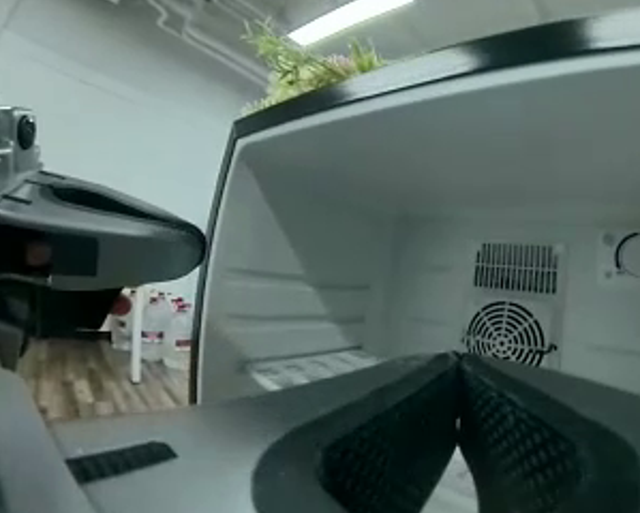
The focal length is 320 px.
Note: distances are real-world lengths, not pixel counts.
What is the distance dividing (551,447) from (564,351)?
0.806 ft

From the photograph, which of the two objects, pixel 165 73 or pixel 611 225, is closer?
pixel 611 225

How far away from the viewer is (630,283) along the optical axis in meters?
0.19

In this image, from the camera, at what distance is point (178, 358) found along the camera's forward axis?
2.76 meters

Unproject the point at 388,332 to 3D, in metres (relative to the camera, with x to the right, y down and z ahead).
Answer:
(0.078, 0.093, 0.391)

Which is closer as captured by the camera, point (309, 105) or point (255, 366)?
point (309, 105)

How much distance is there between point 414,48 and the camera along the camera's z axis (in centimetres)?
323.0

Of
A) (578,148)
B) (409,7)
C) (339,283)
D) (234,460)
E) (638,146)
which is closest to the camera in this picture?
(234,460)

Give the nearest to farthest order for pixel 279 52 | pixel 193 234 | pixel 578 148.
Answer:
1. pixel 578 148
2. pixel 193 234
3. pixel 279 52

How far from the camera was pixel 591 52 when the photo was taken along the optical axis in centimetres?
7.2

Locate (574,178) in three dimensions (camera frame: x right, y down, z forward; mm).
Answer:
(157, -46, 155)

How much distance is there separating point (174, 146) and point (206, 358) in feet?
11.04

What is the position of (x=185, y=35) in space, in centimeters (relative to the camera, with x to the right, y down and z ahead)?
(-137.8, -187.8, 266.5)

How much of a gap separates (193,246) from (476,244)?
10.26 inches

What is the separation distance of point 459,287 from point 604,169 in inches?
8.29

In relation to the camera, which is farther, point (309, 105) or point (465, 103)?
point (309, 105)

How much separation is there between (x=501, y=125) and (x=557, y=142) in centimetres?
3.1

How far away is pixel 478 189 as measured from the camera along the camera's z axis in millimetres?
228

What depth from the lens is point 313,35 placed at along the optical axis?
233.1cm

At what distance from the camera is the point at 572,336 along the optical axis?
0.738 feet

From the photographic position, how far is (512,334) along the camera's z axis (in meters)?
0.26

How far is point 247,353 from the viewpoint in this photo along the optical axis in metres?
0.31

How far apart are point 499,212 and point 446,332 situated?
14.2 cm
